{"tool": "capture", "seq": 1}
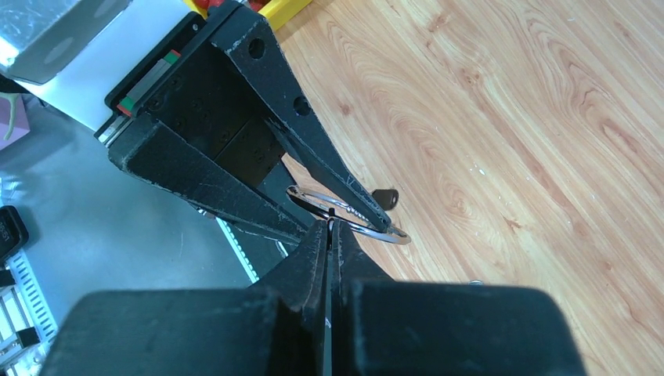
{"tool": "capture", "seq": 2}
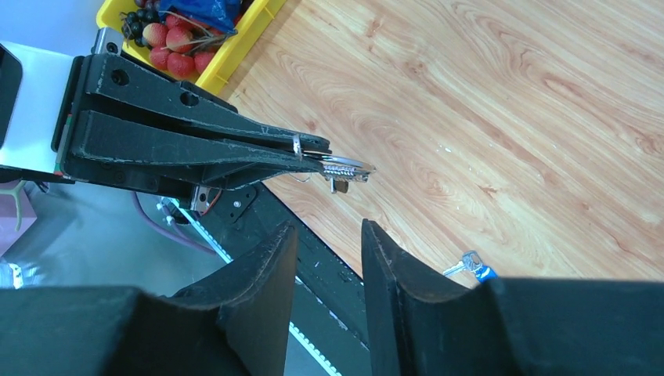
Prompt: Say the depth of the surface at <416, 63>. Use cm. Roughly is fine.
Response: Around 47 cm.

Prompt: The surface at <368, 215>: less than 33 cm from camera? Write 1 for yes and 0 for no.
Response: 0

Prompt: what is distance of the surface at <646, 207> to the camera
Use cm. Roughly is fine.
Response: 39 cm, roughly.

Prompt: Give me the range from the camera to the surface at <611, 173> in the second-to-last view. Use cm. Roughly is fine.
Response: Estimated at 40 cm.

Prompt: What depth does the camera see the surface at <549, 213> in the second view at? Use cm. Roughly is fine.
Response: It's roughly 42 cm from the lens.

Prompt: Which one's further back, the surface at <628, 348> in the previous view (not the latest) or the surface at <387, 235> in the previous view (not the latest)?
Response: The surface at <628, 348> in the previous view (not the latest) is the more distant one.

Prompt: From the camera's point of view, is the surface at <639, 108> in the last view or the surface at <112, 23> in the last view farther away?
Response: The surface at <112, 23> in the last view is further away.

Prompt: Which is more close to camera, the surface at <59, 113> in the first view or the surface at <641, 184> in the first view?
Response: The surface at <641, 184> in the first view, I think.

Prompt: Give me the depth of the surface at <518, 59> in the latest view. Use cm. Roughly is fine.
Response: Maybe 44 cm.

